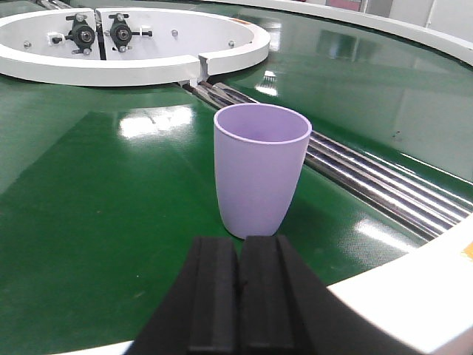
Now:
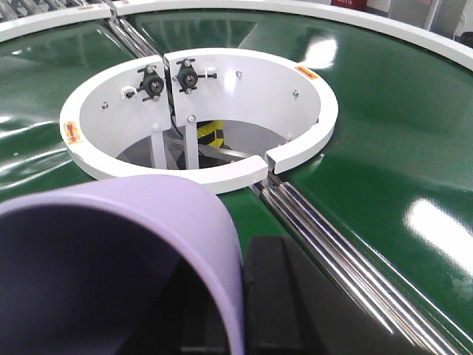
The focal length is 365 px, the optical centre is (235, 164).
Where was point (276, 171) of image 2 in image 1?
[210, 72]
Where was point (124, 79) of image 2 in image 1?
[50, 23]
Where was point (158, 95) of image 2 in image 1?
[89, 48]
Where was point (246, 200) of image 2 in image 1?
[177, 91]
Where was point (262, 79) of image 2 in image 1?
[198, 36]
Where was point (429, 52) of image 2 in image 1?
[354, 25]
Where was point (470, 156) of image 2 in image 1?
[396, 72]
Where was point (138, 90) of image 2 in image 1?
[66, 38]
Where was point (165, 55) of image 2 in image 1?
[97, 9]
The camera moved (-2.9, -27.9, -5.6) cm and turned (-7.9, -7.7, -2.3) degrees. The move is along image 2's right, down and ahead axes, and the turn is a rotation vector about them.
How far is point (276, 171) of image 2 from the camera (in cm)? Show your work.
In image 1: (210, 72)
Lens distortion: small
With the camera's turn undone = (210, 72) rotated by (7.9, 7.7, 2.3) degrees = (264, 16)
Disparity in y = 16 - 171 = -155 px
Pixels from centre = 16 - 164 = -148 px
Depth = (focal length × move down - pixels from centre × move ahead) / disparity = (365 × (-27.9) - (-148) × (-5.6)) / (-155) = (-10183.5 - 828.8) / (-155) = -11012.3 / (-155) = 71.0 cm
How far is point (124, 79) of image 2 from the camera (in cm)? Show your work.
In image 1: (50, 23)
Lens distortion: small
With the camera's turn undone = (50, 23) rotated by (7.9, 7.7, 2.3) degrees = (105, -35)
Disparity in y = -35 - 79 = -114 px
Pixels from centre = -35 - 164 = -199 px
Depth = (focal length × move down - pixels from centre × move ahead) / disparity = (365 × (-27.9) - (-199) × (-5.6)) / (-114) = (-10183.5 - 1114.4) / (-114) = -11297.9 / (-114) = 99.1 cm
